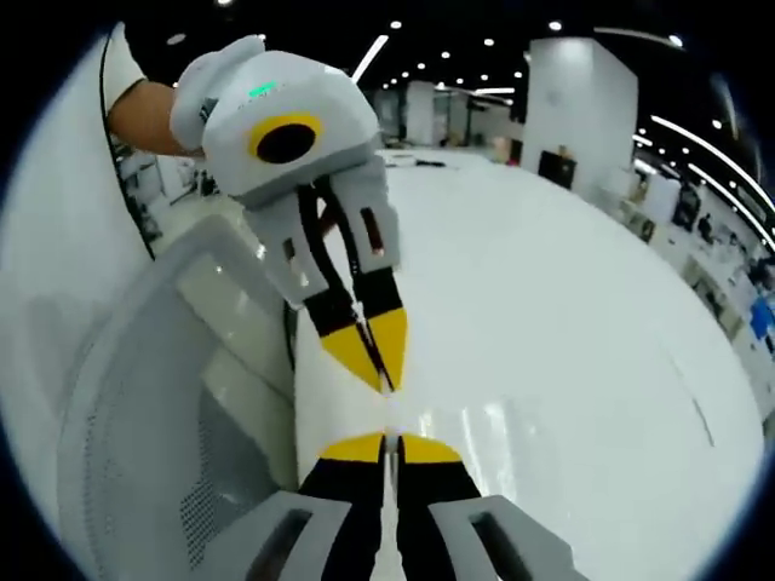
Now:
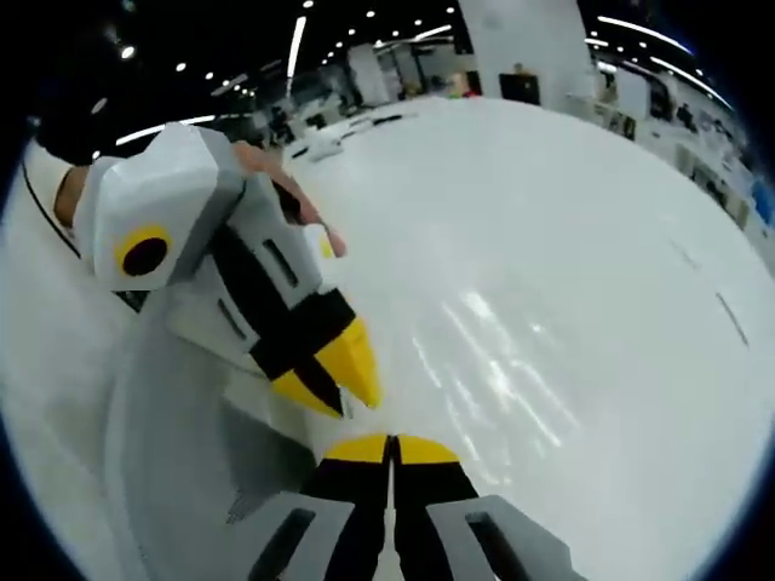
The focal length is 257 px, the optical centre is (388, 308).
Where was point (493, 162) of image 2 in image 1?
[522, 240]
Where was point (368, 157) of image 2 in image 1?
[405, 196]
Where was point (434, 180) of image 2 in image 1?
[465, 241]
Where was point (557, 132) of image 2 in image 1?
[583, 225]
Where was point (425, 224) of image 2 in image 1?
[451, 282]
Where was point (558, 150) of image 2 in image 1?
[582, 244]
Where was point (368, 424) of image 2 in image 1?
hidden
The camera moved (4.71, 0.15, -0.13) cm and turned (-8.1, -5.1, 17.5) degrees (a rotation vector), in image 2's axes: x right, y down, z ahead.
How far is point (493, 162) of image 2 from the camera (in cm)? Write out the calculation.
Match in image 1: (522, 240)
Lens distortion: too large to triangulate
Depth ≈ 43.0 cm
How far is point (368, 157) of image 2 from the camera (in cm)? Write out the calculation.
Match in image 1: (405, 196)
Lens distortion: too large to triangulate
Depth ≈ 59.8 cm
